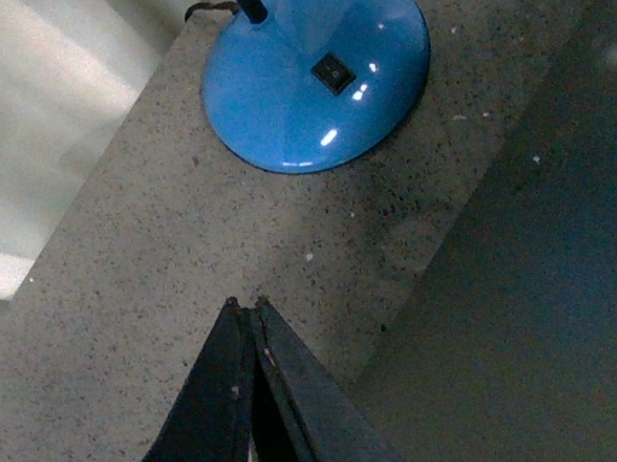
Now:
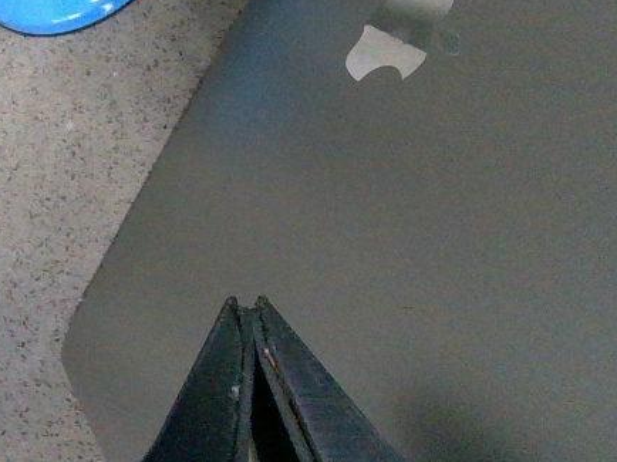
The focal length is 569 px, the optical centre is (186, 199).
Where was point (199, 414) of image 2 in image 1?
on the gripper
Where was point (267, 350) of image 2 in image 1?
on the gripper
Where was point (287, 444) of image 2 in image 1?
on the gripper
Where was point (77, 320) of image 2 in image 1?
hidden
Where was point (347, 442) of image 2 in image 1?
on the gripper
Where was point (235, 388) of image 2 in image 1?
on the gripper
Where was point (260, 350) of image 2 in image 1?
on the gripper
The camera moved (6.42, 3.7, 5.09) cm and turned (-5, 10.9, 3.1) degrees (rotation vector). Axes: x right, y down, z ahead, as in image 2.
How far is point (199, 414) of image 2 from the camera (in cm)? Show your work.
Same point in image 1: it moves with the camera, so can't triangulate
Depth by eye ~ 7.0 cm
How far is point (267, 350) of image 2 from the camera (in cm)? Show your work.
Same point in image 1: it moves with the camera, so can't triangulate
Depth by eye ~ 8.3 cm
